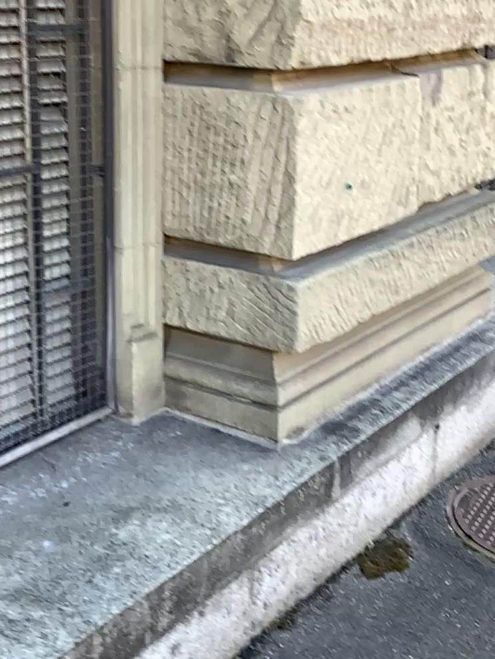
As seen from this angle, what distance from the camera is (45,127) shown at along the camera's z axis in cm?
283

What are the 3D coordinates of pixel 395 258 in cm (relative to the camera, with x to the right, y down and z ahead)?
(46, -23, 334)

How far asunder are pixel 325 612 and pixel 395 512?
0.58 m

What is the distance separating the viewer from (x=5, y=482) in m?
2.76

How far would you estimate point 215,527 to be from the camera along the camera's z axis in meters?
2.60

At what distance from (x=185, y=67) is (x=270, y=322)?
73 cm

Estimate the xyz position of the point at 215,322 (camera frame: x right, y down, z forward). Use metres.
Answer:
(-0.09, -0.02, 2.98)

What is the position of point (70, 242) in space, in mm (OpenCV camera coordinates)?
(-494, -241, 2944)

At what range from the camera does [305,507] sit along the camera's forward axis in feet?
9.68

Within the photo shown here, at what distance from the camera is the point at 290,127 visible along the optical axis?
2759mm

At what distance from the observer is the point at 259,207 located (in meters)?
2.81

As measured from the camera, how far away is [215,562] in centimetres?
262

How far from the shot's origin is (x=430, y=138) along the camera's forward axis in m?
3.48

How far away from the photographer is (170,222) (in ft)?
9.77
